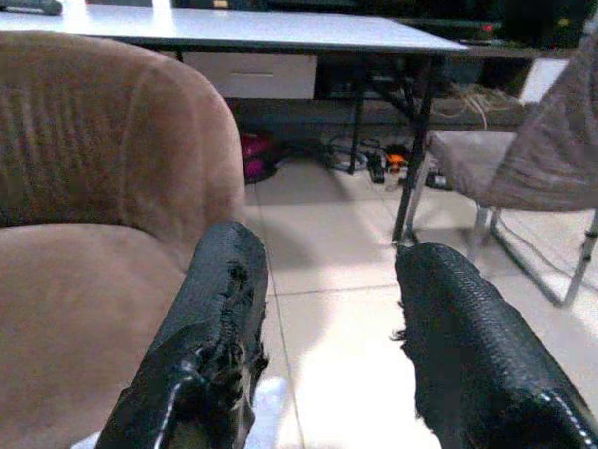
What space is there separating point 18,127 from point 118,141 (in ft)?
0.632

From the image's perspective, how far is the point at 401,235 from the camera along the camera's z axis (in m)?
1.458

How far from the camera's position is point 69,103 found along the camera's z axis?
2.604ft

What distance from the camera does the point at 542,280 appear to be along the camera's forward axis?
1.371 meters

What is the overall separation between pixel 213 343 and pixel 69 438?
571 millimetres

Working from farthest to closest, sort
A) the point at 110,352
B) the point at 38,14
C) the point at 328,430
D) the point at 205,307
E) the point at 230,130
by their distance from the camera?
the point at 38,14 > the point at 328,430 > the point at 230,130 > the point at 110,352 > the point at 205,307

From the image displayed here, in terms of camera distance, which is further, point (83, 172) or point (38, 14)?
point (38, 14)

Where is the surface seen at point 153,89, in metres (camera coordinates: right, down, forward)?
(-0.285, -0.264, 0.772)

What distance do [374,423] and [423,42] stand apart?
100.8 cm

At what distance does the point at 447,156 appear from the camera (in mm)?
1217

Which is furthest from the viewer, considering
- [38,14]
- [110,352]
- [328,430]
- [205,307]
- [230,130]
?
[38,14]

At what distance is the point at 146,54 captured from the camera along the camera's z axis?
82.7 cm

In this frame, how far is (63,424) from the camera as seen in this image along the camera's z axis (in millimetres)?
506

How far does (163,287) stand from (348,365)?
55.4 centimetres

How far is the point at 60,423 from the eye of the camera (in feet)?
1.658

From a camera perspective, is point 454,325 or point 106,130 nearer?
point 454,325

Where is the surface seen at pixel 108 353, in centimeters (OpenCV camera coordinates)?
(-27.6, 18.6, 57.9)

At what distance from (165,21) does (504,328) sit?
132.0 cm

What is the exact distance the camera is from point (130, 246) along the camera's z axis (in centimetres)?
80.5

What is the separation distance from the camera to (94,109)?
0.794m

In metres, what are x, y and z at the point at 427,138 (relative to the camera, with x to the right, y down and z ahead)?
(0.430, -0.288, 1.326)

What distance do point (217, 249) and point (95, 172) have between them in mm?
854
